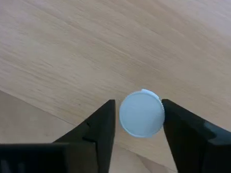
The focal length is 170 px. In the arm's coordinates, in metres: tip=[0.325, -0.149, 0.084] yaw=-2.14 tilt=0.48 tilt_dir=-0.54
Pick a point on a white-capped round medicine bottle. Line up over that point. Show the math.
White-capped round medicine bottle: at (141, 114)
Where the gripper would land: (142, 107)
Gap right in the image: about -0.002 m
Gap up in the image: about -0.004 m
Image right, in the arm's axes = (cos(yaw), sin(yaw)) = (cos(-2.14), sin(-2.14)) = (-0.539, -0.842)
Image up, in the arm's axes = (-sin(yaw), cos(yaw)) = (0.842, -0.539)
Move = gap right * image right + gap up * image up = -0.002 * (-0.539, -0.842) + (-0.004) * (0.842, -0.539) = (-0.002, 0.004) m
Goal = tip + move = (0.325, -0.149) + (-0.002, 0.004) = (0.323, -0.145) m
Distance to move = sqrt((-0.002)^2 + 0.004^2) = 0.004 m
Already lined up (within 0.02 m)? 0.004 < 0.02, so yes
